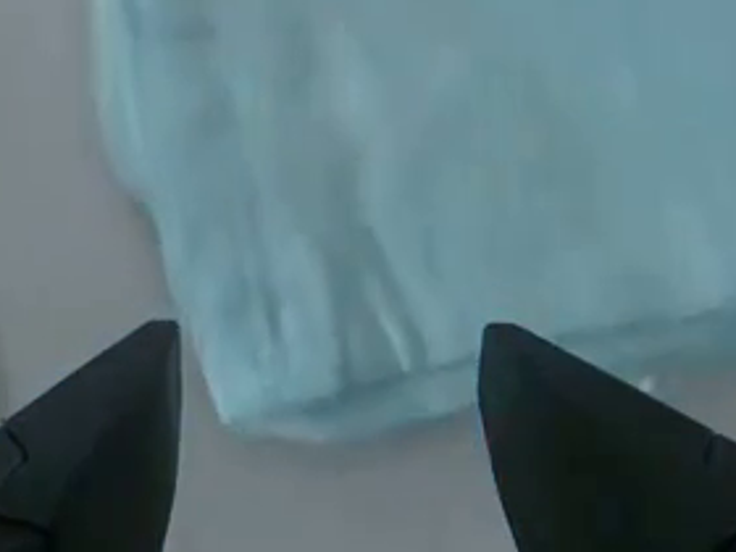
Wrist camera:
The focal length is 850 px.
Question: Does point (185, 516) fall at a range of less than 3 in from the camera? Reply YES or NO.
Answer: NO.

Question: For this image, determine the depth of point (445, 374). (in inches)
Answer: 7 in.

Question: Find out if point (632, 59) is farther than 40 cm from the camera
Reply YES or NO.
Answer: NO.

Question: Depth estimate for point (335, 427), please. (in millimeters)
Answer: 174 mm.

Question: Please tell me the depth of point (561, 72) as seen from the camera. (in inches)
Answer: 8 in.

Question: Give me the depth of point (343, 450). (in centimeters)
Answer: 17 cm.

